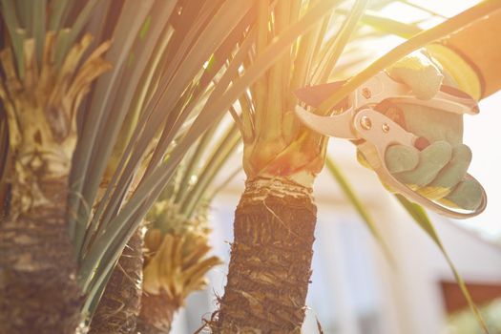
What depth would a depth sensor at the camera report for the shear blade located at (320, 93)?
Answer:
Approximately 99.7 cm.
For this photo, is the yucca leaf located at (358, 207) or the shear handle located at (377, 162) closer to the camera?
Answer:
Should be the shear handle.
How far away from the viewer does the pruning shears located at (384, 125) sit?
Answer:
104.8 cm, roughly.
Estimate the camera's range to the spot at pixel (81, 40).
Answer:
It's roughly 86.2 cm from the lens.
Give me the range from the camera to the metal blade located at (328, 123).
Answer:
I'd say 99.5 cm.
Depth of the green and white glove located at (442, 137) from the viewer?
Answer:
The green and white glove located at (442, 137) sits about 107.9 cm away.
